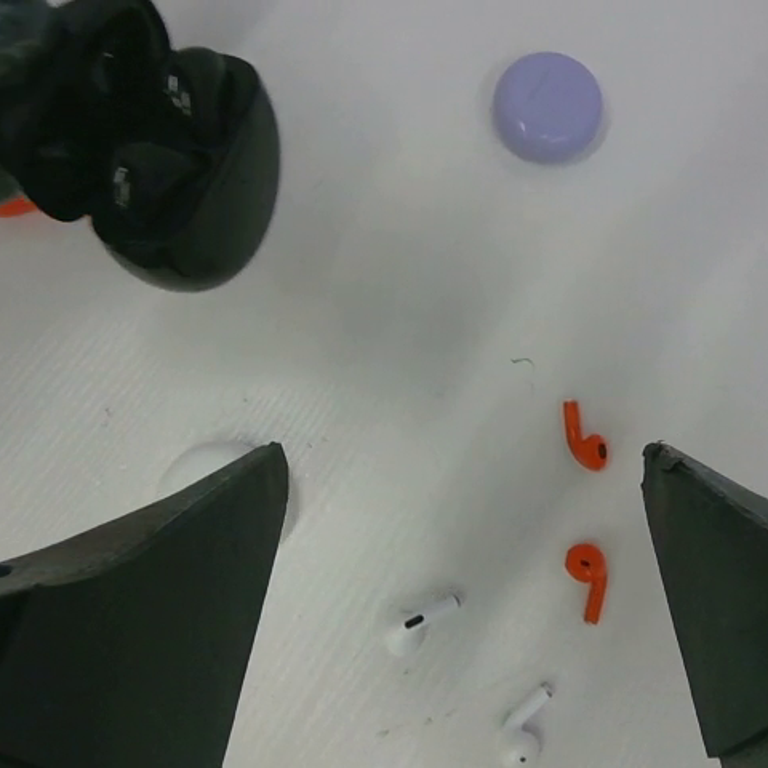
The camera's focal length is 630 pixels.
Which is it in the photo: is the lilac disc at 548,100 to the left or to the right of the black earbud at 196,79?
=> right
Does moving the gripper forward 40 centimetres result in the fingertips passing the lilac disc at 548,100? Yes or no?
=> yes
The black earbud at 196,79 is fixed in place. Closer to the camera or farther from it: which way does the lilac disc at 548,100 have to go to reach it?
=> closer
